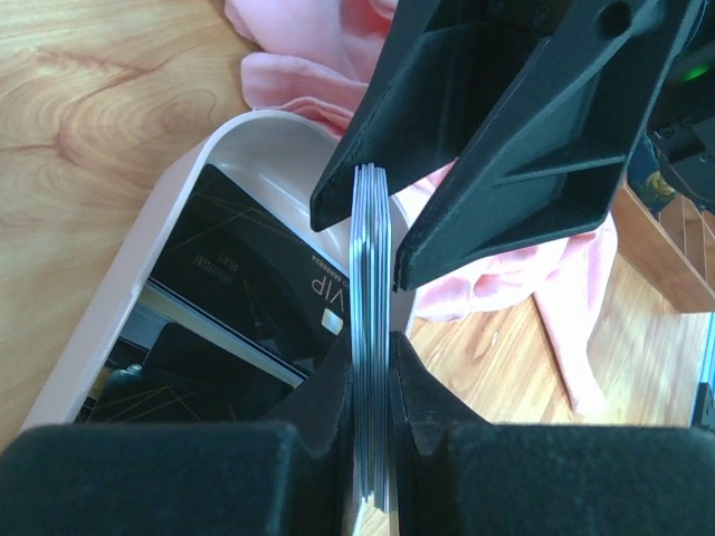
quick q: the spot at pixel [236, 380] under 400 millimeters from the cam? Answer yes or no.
Yes

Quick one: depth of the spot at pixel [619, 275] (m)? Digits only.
0.479

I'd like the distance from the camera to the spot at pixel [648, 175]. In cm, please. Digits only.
38.0

